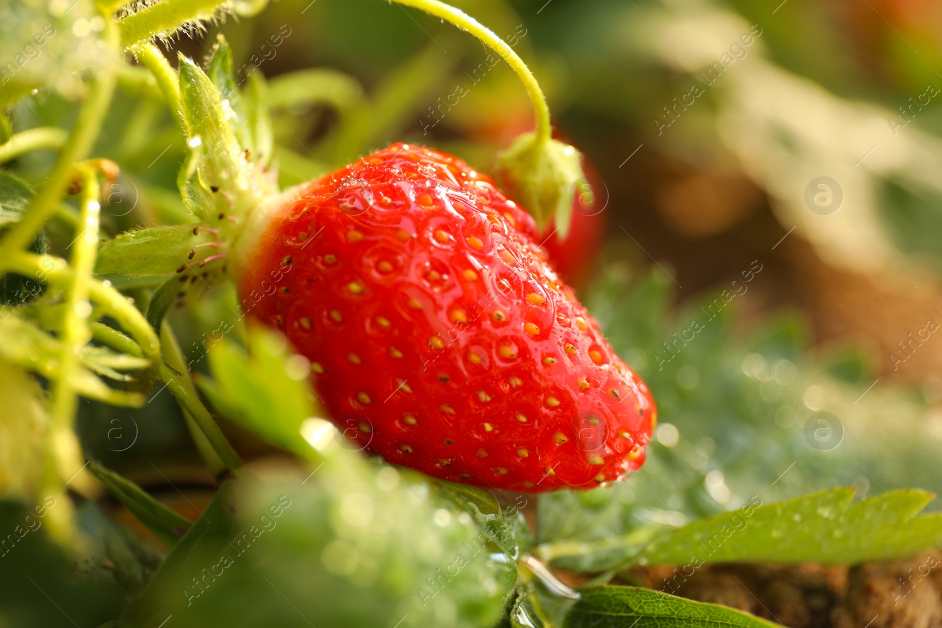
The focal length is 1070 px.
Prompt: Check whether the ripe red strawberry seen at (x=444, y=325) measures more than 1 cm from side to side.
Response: Yes

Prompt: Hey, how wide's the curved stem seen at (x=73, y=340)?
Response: 0.2 cm

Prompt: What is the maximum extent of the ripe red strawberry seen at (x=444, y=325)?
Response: 4.1 cm

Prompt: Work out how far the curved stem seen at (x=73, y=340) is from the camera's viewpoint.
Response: 8.1 cm

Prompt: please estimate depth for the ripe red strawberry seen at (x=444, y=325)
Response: 9.7 cm

